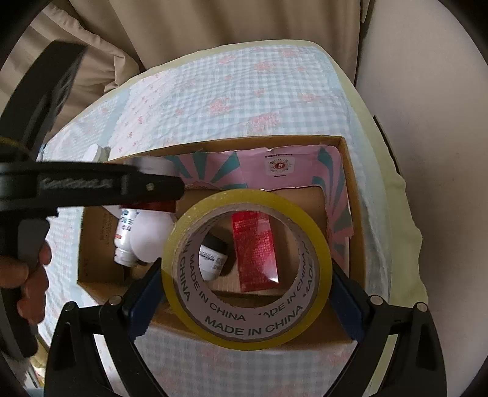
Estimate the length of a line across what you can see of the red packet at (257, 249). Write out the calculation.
Real size ≈ 3.9 cm
Endpoints: (235, 253), (274, 247)
Size in the image = √((274 - 235)² + (253 - 247)²) = 39 px
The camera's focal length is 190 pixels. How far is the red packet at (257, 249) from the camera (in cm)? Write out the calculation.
Depth = focal length × real size / size in the image = 190 × 3.9 / 39 = 19.0 cm
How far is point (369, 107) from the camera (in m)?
0.450
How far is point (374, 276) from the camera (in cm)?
17.0
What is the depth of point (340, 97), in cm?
25.3
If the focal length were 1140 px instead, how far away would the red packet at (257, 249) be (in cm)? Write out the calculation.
Depth = focal length × real size / size in the image = 1140 × 3.9 / 39 = 114.0 cm
